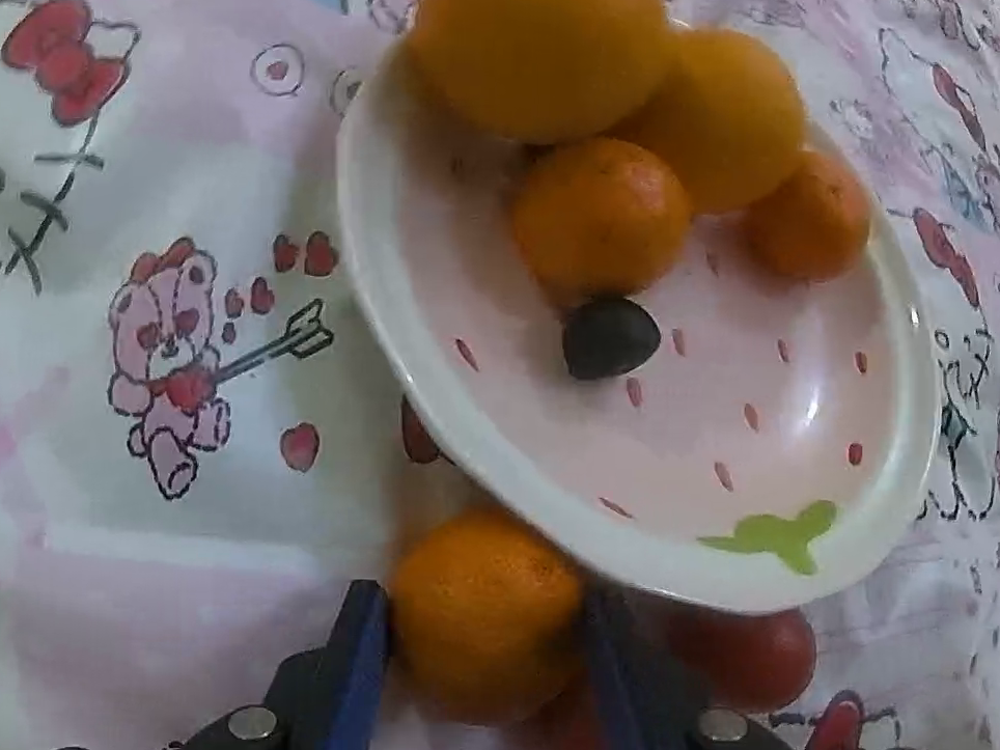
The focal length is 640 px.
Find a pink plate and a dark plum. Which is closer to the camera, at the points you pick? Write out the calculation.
Pink plate: at (912, 400), depth: about 17.7 cm
Dark plum: at (611, 338), depth: about 14.7 cm
Comparison: 14.7 < 17.7
Closer to the camera: dark plum
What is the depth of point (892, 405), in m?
0.18
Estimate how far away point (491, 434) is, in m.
0.13
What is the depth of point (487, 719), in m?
0.12
